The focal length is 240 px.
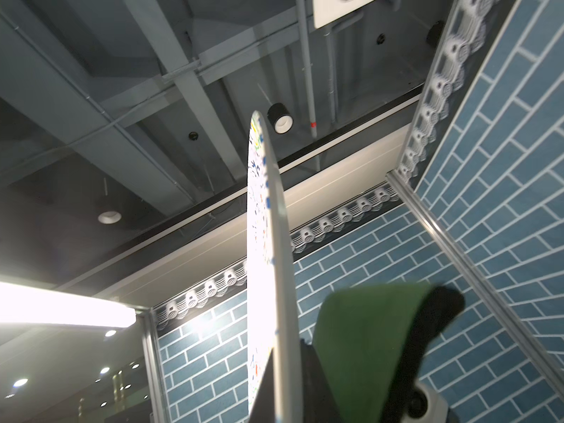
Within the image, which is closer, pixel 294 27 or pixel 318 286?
pixel 318 286

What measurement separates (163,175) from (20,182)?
937 millimetres

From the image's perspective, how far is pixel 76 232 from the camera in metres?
2.216

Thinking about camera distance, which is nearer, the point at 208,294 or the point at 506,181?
the point at 506,181

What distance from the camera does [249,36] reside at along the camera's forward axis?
161.0 centimetres

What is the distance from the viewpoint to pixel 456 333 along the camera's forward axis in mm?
650

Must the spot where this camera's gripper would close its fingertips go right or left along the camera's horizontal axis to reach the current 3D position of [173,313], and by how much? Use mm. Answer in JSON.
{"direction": "left", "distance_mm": 379}

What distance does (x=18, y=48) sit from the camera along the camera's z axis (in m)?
1.243

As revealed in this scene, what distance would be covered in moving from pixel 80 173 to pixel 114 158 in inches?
14.03

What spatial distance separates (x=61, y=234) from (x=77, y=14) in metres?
1.645

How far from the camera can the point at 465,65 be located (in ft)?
1.531

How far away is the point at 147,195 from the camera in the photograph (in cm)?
218.7

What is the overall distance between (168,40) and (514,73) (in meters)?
1.614

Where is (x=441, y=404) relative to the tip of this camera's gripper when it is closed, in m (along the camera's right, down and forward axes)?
(0.127, 0.093, 0.092)

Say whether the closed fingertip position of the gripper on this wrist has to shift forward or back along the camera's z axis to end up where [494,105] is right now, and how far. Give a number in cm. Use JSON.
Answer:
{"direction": "forward", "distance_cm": 35.8}

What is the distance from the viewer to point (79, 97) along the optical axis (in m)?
1.477

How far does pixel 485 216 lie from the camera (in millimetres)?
581

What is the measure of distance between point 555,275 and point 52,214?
2934 millimetres

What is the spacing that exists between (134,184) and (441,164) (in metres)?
2.203

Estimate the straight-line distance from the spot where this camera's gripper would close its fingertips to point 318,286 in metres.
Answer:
0.689

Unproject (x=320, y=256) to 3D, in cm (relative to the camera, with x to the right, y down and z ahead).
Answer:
(12.9, 14.2, 78.6)

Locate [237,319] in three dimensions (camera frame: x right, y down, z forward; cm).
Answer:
(-14.3, 33.0, 76.7)

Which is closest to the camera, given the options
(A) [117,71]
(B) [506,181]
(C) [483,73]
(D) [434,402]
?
(D) [434,402]

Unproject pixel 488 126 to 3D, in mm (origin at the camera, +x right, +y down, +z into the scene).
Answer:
(419, -160, 478)

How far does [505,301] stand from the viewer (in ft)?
2.097

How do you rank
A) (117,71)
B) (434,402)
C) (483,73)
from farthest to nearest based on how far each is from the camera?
(117,71)
(483,73)
(434,402)
